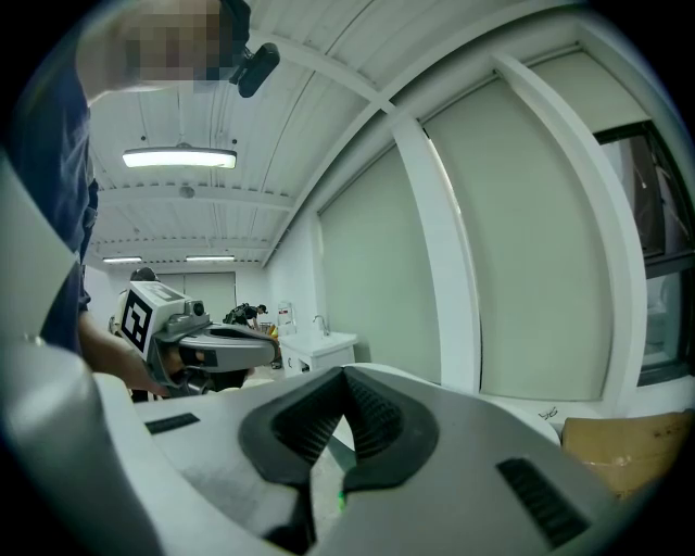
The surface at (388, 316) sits 1.35 m from the camera.
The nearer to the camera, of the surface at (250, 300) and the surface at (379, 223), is the surface at (379, 223).
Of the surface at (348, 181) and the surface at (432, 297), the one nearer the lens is the surface at (432, 297).
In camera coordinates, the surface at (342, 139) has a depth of 1.27 m.
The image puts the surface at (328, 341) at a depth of 1.51 m.
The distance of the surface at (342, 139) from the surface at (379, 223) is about 0.90 m.
